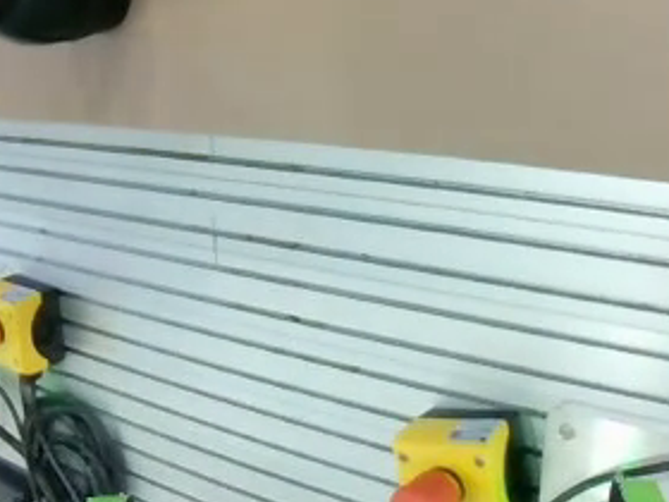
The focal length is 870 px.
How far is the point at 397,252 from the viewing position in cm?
60.9

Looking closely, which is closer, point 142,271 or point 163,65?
point 163,65

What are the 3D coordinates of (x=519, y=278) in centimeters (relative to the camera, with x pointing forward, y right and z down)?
(56.0, 12.1, 1.8)

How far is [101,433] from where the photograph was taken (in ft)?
2.81

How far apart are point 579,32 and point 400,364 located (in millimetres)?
330

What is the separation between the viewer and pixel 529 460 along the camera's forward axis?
586mm

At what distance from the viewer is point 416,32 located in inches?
16.00

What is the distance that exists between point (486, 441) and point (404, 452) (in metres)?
0.06

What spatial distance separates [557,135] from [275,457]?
449 millimetres

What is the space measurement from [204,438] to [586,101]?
0.53 meters

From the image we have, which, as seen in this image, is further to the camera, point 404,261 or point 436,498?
point 404,261

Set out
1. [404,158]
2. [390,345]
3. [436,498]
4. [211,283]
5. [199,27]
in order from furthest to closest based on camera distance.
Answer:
[211,283] → [390,345] → [404,158] → [436,498] → [199,27]

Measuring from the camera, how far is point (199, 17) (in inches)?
18.75

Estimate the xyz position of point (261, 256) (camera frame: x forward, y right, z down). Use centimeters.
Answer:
(68.1, -5.7, 0.5)

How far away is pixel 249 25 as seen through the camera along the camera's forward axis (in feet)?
1.51

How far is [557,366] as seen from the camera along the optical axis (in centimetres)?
56.1

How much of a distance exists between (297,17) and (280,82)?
0.04 metres

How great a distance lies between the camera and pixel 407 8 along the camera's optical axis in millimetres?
406

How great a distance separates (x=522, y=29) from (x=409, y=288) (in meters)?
0.27

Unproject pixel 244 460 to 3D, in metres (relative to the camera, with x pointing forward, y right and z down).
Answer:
(0.760, -0.081, 0.187)

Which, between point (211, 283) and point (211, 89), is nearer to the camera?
point (211, 89)

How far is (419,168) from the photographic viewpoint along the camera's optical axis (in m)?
0.58

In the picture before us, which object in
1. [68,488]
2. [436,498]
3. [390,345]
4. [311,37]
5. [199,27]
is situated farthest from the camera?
[68,488]
